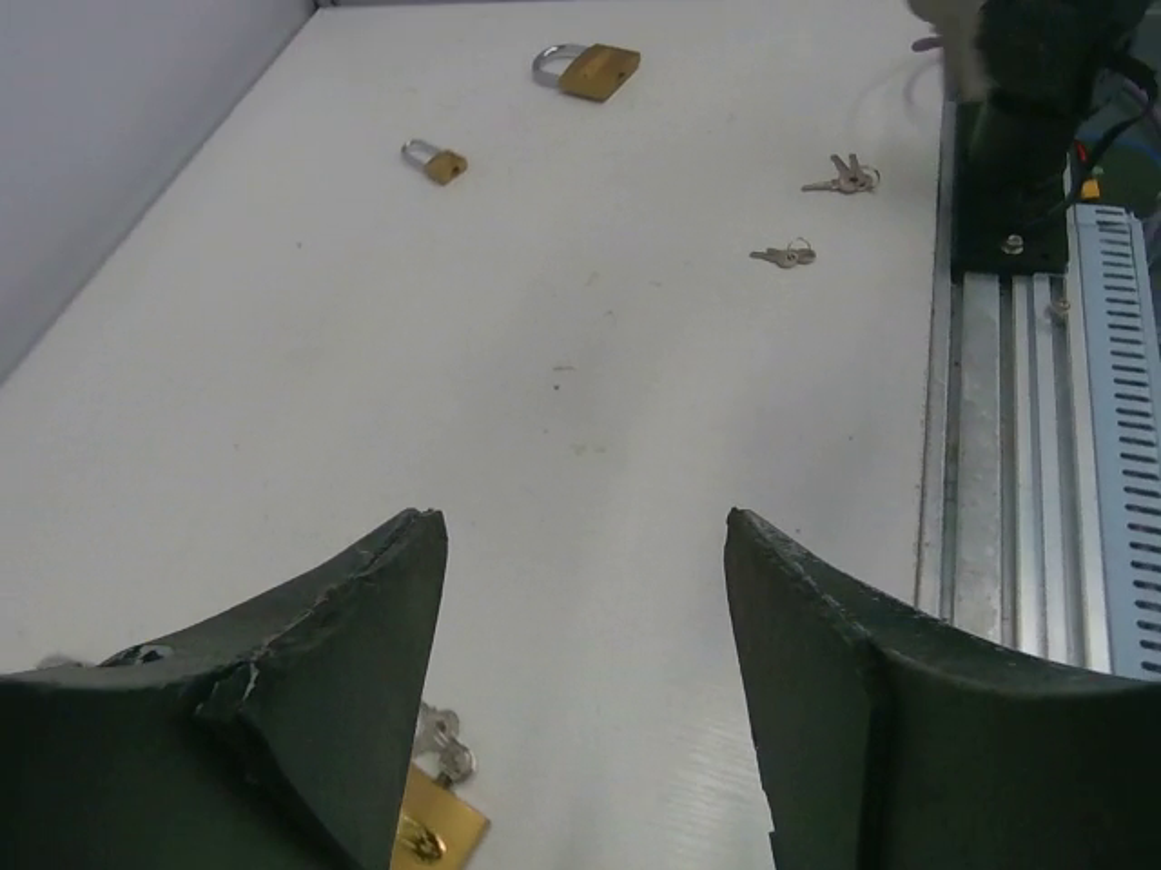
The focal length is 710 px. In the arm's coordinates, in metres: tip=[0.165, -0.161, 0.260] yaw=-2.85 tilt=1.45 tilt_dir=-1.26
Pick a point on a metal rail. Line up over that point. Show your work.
Metal rail: at (1016, 526)
Going straight down, the gripper lands at: (663, 741)
Gap right in the picture ≈ 0.198 m
Gap up in the picture ≈ 0.106 m
Picture right, in the arm's axes = (cos(yaw), sin(yaw)) = (cos(-2.85), sin(-2.85)) = (-0.958, -0.287)
Picture up, in the arm's axes = (-sin(yaw), cos(yaw)) = (0.287, -0.958)
Move = gap right × picture right + gap up × picture up = 0.198 × (-0.958, -0.287) + 0.106 × (0.287, -0.958) = (-0.159, -0.158) m
Target = tip + move = (0.165, -0.161) + (-0.159, -0.158) = (0.006, -0.319) m
Length of the move = √((-0.159)² + (-0.158)²) = 0.224 m
Already lined up (within 0.02 m)? 0.224 ≥ 0.02, so no
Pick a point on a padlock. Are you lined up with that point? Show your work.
Padlock: at (438, 829)
Going straight down, the gripper lands at: (663, 741)
Gap right in the picture ≈ -0.108 m
Gap up in the picture ≈ -0.040 m
Picture right, in the arm's axes = (cos(yaw), sin(yaw)) = (cos(-2.85), sin(-2.85)) = (-0.958, -0.287)
Picture up, in the arm's axes = (-sin(yaw), cos(yaw)) = (0.287, -0.958)
Move = gap right × picture right + gap up × picture up = -0.108 × (-0.958, -0.287) + (-0.040) × (0.287, -0.958) = (0.092, 0.069) m
Target = tip + move = (0.165, -0.161) + (0.092, 0.069) = (0.257, -0.092) m
Length of the move = √(0.092² + 0.069²) = 0.115 m
Lined up (within 0.02 m)? 0.115 ≥ 0.02, so no
